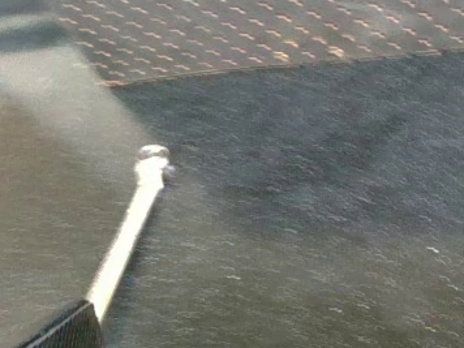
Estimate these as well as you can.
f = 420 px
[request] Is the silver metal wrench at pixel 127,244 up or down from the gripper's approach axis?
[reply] down
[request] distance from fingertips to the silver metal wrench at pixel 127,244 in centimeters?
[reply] 26.9 cm
